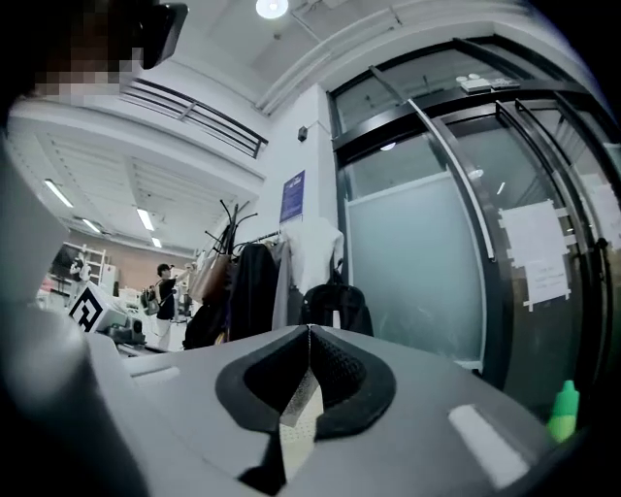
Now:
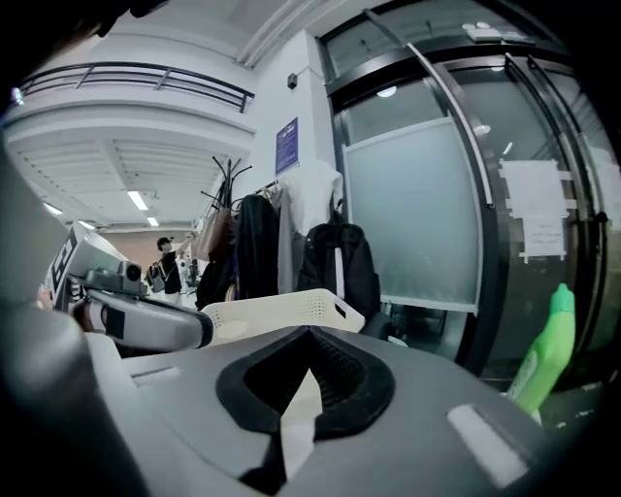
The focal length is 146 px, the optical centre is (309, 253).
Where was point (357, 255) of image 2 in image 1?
[356, 321]
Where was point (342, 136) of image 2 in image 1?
[344, 190]
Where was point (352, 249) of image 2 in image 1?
[351, 315]
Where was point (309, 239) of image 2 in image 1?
[306, 301]
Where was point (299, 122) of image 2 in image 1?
[305, 175]
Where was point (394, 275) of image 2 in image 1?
[395, 333]
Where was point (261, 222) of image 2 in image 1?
[259, 273]
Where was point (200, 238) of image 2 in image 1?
[197, 278]
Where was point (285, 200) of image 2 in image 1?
[286, 253]
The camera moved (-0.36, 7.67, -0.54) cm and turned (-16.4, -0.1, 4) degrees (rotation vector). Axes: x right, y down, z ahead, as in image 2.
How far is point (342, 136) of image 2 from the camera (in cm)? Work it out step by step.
Match in image 1: (344, 190)
Lens distortion: too large to triangulate
Depth by eye ~ 112.1 cm
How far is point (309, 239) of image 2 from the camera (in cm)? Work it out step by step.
Match in image 1: (306, 301)
Lens distortion: small
Corrected for the turn = (306, 301) rotated by (16.4, 0.1, -4) degrees = (308, 258)
Parallax in y = 258 - 239 = 19 px
Pixels from centre = 258 - 253 = 5 px
Depth = (focal length * move down - pixels from centre * move ahead) / parallax = (146 * 7.67 - 5 * (-0.54)) / 19 = (1119.82 - (-2.7)) / 19 = 1122.52 / 19 = 59.1 cm
